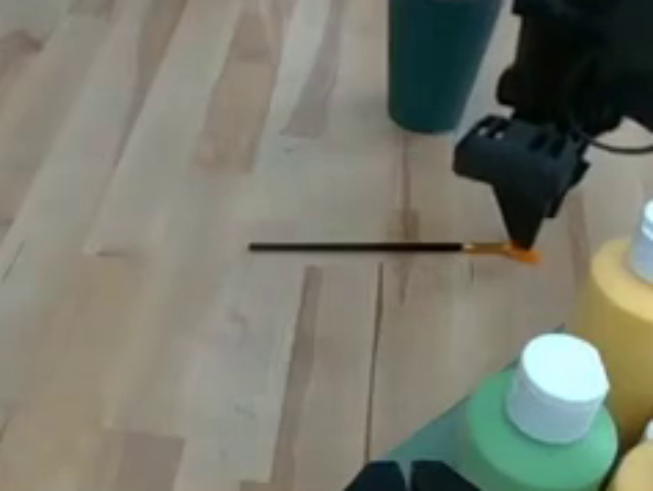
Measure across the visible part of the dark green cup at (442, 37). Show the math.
Actual size ≈ 6.4 cm
Edge pixels: (389, 37), (489, 37)
Size in pixels = 489 − 389 = 100 px
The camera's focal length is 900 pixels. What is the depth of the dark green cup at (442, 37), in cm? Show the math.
Distance from the camera = focal length × actual size / size in pixels = 900 × 6.4 / 100 = 57.6 cm
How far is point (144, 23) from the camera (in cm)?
70.2
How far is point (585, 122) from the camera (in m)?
0.458
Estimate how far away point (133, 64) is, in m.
0.660
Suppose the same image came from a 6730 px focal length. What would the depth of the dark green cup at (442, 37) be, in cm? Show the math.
Distance from the camera = focal length × actual size / size in pixels = 6730 × 6.4 / 100 = 430.7 cm
